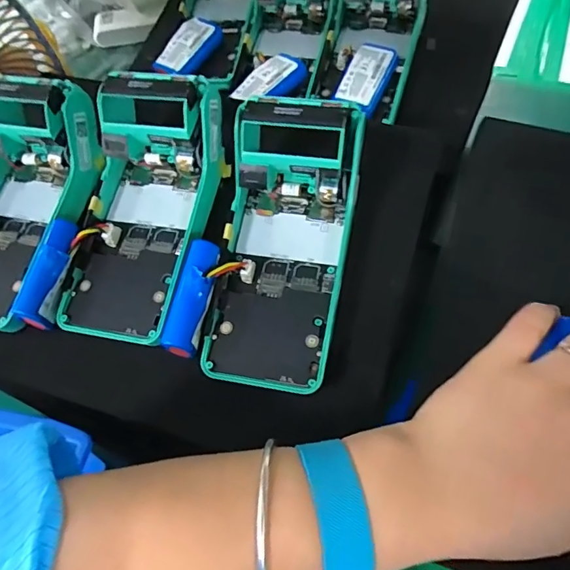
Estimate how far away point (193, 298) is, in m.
0.28
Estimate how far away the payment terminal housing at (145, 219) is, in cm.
31.5
